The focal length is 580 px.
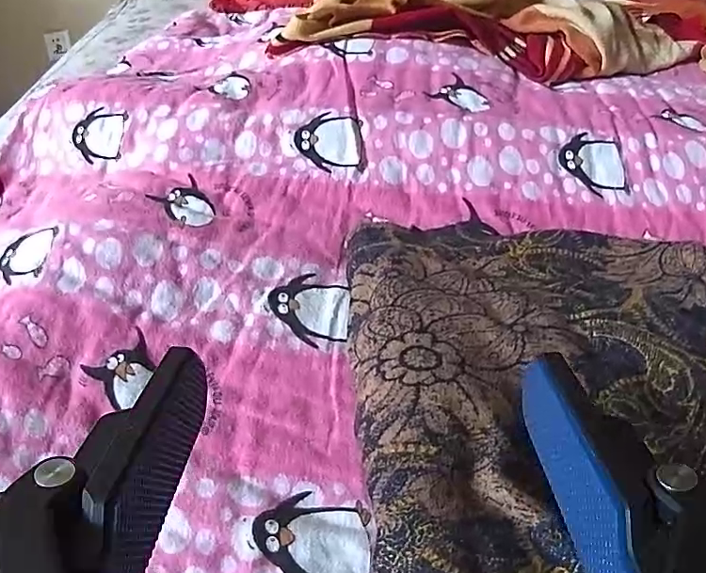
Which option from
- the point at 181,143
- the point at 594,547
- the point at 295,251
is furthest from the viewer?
the point at 181,143

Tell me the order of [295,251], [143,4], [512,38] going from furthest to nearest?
[143,4]
[512,38]
[295,251]

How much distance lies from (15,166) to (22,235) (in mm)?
119

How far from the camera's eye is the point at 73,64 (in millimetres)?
670

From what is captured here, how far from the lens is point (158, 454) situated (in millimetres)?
91

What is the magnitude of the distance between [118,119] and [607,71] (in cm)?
43.1

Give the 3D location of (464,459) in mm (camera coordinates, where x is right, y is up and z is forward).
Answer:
(42, -66, 211)

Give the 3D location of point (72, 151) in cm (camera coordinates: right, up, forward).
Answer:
(-22.8, 10.4, 42.1)

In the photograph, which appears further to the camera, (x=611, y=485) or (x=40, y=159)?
(x=40, y=159)

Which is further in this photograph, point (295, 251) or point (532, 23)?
point (532, 23)

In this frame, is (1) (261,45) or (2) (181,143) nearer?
(2) (181,143)

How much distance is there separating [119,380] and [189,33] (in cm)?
53.1

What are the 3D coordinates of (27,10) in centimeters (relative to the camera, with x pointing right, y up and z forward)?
(-89.1, 71.8, 126.1)

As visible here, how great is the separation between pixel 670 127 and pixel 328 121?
10.58 inches

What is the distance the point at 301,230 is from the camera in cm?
36.8

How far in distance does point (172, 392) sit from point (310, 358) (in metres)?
0.202

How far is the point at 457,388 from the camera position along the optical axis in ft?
0.756

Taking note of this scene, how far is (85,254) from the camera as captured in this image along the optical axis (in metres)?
0.322

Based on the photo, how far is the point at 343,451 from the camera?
0.265 meters

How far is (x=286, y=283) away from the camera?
0.336 m

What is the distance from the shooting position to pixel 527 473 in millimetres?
208

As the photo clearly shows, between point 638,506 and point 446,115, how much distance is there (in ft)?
1.207

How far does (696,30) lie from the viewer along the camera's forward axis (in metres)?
0.534
